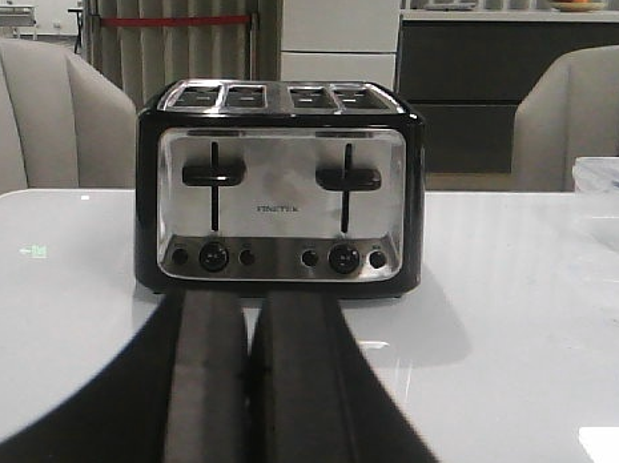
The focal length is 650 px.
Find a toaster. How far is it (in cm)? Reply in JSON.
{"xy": [278, 201], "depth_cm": 56.9}
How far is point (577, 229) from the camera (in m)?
0.802
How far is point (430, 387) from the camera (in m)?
0.472
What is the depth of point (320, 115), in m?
0.554
